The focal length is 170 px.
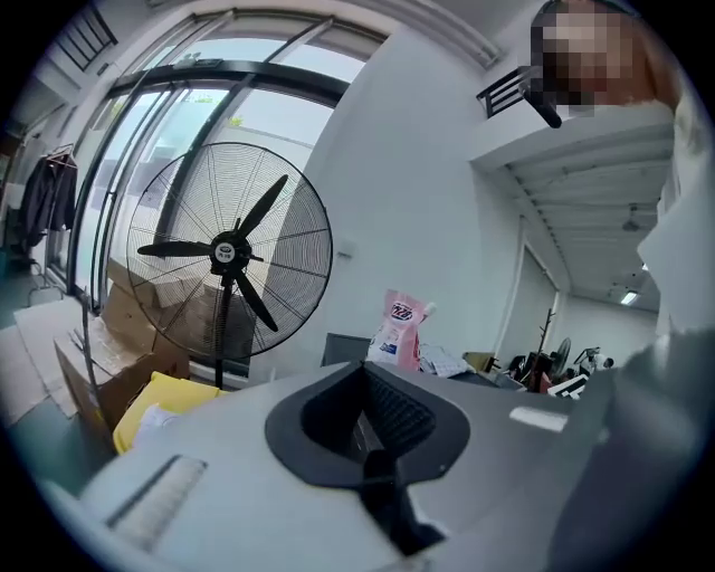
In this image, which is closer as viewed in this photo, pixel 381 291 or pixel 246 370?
pixel 381 291

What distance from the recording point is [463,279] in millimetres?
1211

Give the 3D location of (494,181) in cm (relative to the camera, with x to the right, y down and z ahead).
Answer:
(130.7, -97.4, 125.1)

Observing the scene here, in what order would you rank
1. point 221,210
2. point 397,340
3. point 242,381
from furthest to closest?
point 242,381
point 221,210
point 397,340

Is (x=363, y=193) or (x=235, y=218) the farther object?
(x=363, y=193)

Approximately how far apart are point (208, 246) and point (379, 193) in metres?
0.868

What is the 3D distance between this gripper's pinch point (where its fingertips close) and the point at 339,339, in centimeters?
56.3

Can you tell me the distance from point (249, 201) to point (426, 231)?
38.80 inches

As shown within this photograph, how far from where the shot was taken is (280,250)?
1.939 ft

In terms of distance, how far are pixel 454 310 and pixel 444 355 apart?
2.415 feet

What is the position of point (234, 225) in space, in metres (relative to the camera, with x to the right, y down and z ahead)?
(-0.428, -0.188, 0.476)

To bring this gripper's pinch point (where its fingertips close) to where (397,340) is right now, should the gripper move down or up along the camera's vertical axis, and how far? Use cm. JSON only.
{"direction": "down", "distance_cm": 6.7}

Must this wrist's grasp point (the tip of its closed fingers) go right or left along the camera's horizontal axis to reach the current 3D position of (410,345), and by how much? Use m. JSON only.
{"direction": "right", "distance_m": 0.089}

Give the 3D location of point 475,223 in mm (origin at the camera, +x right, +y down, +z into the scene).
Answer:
(943, -468, 1197)

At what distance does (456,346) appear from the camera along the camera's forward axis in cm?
129.5

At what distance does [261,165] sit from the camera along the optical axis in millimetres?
473

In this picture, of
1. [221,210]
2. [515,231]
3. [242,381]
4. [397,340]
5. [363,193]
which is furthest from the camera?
[515,231]

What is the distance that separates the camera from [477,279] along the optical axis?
127.5cm

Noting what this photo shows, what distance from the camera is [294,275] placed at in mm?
618

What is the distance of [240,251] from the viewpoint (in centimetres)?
48.6

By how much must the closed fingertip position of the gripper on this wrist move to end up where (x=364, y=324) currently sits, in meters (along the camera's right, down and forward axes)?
(0.015, 0.210, 0.879)

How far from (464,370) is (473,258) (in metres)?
1.027

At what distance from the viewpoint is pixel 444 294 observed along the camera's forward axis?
1160 mm

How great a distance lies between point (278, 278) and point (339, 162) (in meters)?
0.710

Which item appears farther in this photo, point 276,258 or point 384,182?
point 384,182

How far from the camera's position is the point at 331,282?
0.897m

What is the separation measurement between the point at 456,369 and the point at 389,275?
626mm
